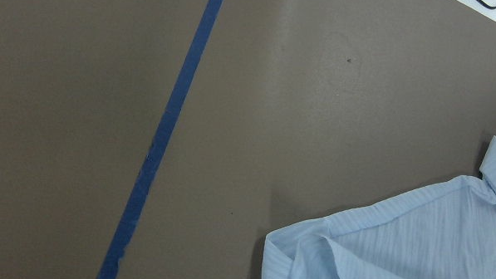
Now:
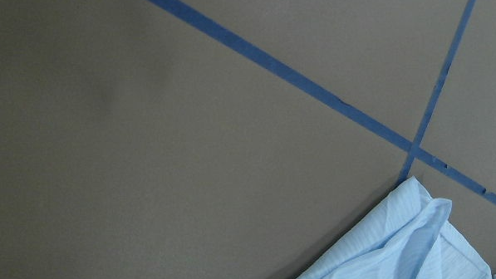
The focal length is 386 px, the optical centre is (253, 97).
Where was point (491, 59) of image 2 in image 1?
out of view
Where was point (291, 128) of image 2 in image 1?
out of view
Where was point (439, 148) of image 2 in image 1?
out of view
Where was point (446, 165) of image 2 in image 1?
out of view
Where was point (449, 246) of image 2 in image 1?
out of view
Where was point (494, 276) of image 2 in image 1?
out of view
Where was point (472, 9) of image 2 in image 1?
out of view
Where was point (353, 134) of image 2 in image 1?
out of view
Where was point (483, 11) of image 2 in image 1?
out of view
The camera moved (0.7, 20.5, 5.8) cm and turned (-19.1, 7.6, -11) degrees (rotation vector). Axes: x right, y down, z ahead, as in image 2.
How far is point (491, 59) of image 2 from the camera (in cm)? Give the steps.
In image 1: out of view, so can't triangulate
Depth by eye ≈ 38.3 cm
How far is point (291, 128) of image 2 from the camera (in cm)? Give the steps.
In image 1: out of view, so can't triangulate
Depth by eye ≈ 28.0 cm
